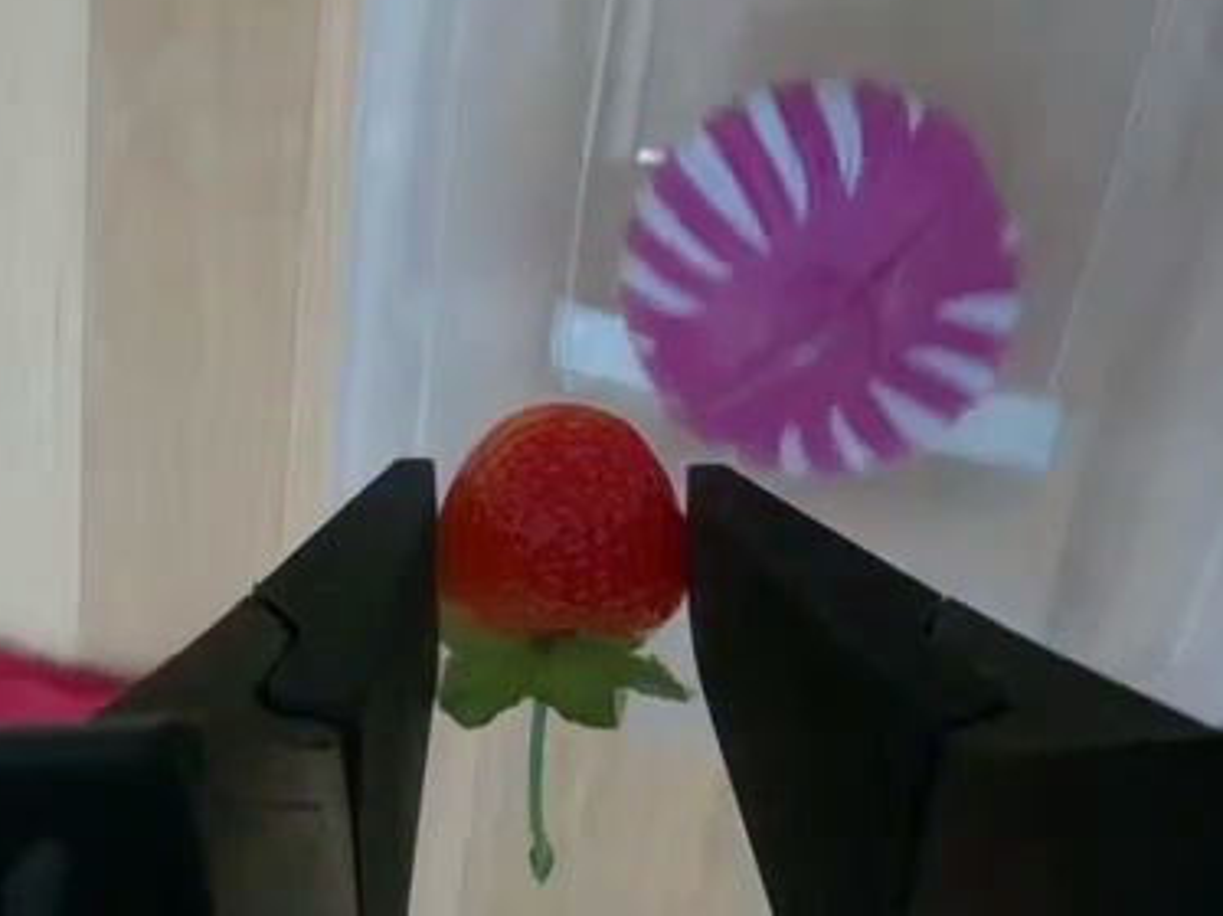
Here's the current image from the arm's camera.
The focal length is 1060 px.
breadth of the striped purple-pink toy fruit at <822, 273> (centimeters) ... 4.9
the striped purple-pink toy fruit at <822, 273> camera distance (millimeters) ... 130
